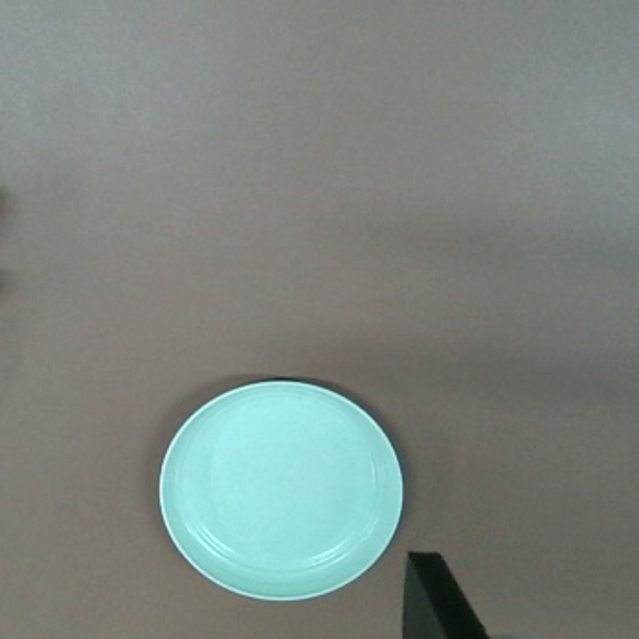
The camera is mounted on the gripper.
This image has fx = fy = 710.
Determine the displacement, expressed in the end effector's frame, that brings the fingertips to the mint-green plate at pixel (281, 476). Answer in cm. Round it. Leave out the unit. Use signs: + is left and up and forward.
[-4, -10, 43]
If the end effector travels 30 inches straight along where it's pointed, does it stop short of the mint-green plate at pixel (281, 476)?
no
